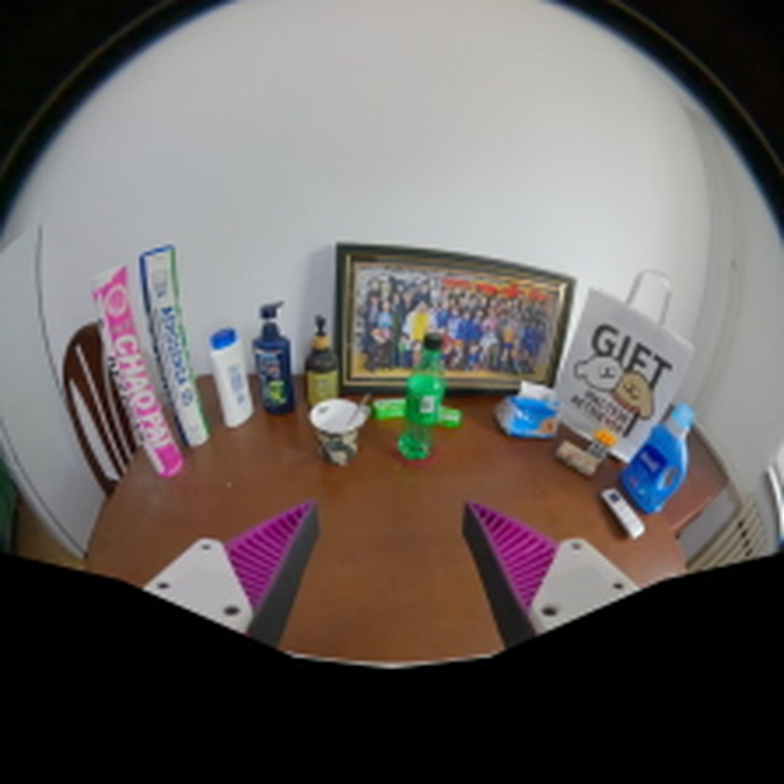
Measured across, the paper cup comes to 7.1 centimeters.
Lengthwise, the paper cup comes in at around 11.7 centimeters.
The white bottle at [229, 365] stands 20.3 centimeters high.
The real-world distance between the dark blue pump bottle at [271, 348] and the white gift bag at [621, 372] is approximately 77.5 centimeters.
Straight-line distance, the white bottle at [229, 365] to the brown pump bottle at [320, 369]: 18.9 centimeters.
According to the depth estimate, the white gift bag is 56.6 centimeters from the camera.
